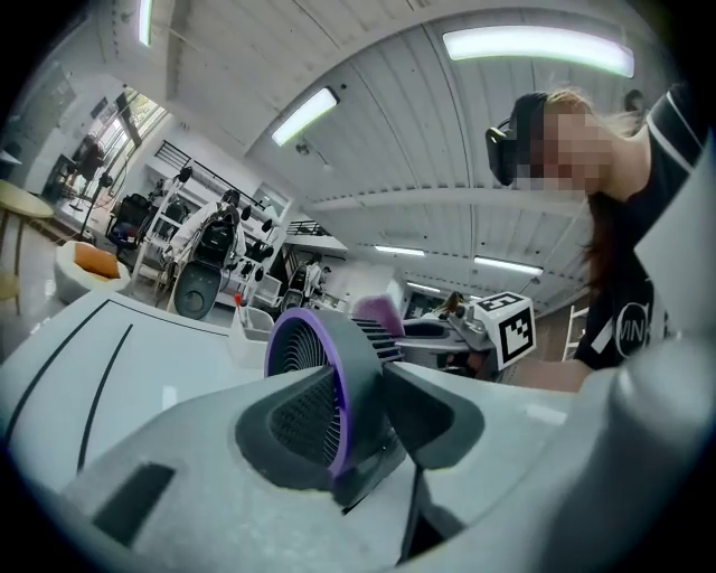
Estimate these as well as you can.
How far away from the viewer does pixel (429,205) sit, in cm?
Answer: 246.4 centimeters
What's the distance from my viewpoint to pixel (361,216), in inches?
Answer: 142.8 inches
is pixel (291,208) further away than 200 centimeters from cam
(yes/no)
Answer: Yes
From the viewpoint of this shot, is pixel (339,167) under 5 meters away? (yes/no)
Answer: Yes
